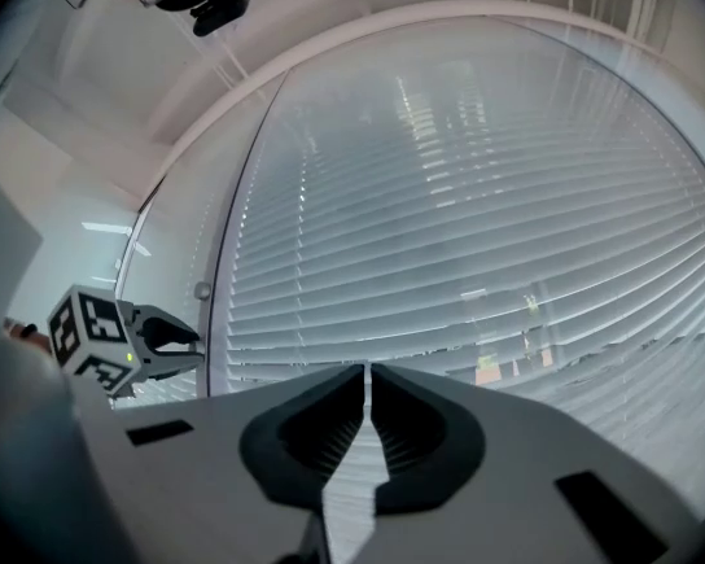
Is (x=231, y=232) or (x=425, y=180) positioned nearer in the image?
(x=425, y=180)

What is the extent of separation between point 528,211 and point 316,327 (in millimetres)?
278

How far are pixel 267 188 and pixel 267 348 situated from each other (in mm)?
296

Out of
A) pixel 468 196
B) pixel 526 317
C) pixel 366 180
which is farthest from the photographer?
pixel 366 180

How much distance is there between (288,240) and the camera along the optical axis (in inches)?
11.26

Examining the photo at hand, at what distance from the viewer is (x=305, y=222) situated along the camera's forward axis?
281 millimetres

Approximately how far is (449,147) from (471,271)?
185 millimetres

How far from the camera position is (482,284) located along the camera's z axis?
0.555 ft

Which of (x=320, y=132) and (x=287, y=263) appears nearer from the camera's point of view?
(x=287, y=263)

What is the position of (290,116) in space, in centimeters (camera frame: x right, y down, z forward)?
(-17.7, -45.8, 43.0)

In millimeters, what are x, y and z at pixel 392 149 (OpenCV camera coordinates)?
(59, -201, 257)

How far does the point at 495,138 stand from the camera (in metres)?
0.196

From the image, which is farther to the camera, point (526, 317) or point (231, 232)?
point (231, 232)

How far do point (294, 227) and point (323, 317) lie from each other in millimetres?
148

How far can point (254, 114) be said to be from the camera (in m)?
0.576

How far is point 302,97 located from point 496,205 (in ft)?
2.108

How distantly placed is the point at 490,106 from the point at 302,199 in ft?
1.175

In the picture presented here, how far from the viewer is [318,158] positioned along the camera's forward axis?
1.039 feet

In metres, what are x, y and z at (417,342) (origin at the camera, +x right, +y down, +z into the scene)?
(0.063, 0.060, 0.182)

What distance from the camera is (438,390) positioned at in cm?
7.2

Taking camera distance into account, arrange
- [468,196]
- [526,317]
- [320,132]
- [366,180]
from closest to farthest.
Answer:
[526,317] → [468,196] → [366,180] → [320,132]

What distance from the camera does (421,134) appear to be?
24.5cm

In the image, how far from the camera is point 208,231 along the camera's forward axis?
0.408m
